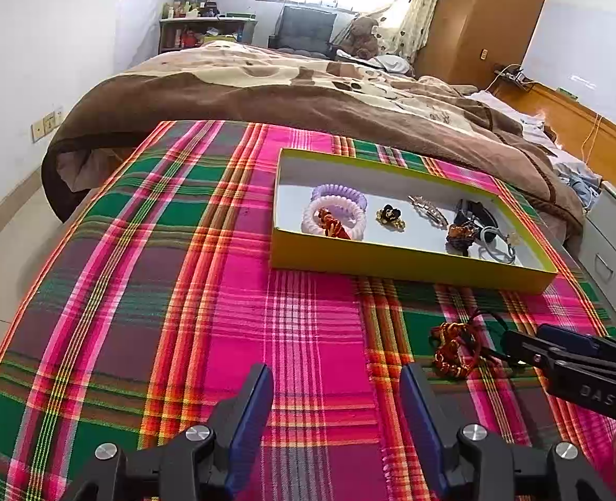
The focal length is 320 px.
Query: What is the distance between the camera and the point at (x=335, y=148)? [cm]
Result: Around 43.2 centimetres
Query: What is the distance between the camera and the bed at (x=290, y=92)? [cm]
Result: Around 81.1 centimetres
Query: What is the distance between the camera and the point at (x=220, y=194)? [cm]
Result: Around 29.8 centimetres
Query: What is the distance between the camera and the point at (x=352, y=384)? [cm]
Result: Around 17.2 centimetres
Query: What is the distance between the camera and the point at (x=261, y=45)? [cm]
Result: Around 241.1 centimetres
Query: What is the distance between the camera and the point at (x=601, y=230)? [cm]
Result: Around 77.7 centimetres
